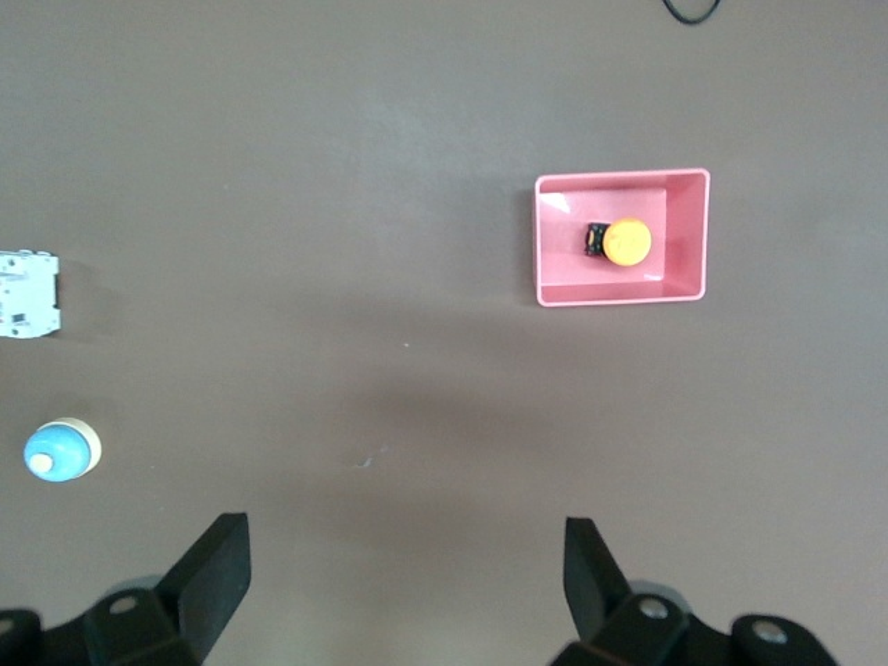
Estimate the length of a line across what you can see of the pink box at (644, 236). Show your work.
Physical span ≈ 15.1 cm
Opposite edges: (534, 241), (706, 234)
Span in the image = √((706 - 534)² + (241 - 234)²) = 172 px
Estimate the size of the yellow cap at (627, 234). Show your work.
Physical span ≈ 3.8 cm
Opposite edges: (627, 218), (627, 265)
Span in the image = 265 - 218 = 47 px
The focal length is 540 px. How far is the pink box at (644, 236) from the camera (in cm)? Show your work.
Distance = focal length × physical span / span in the image = 540 × 15.1 / 172 = 47.4 cm
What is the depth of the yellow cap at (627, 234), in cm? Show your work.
Distance = focal length × physical span / span in the image = 540 × 3.8 / 47 = 43.7 cm
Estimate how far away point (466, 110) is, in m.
0.496
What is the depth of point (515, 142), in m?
0.502
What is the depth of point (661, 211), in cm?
51.2
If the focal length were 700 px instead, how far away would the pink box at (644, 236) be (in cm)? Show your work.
Distance = focal length × physical span / span in the image = 700 × 15.1 / 172 = 61.5 cm
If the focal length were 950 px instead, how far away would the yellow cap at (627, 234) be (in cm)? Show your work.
Distance = focal length × physical span / span in the image = 950 × 3.8 / 47 = 76.8 cm
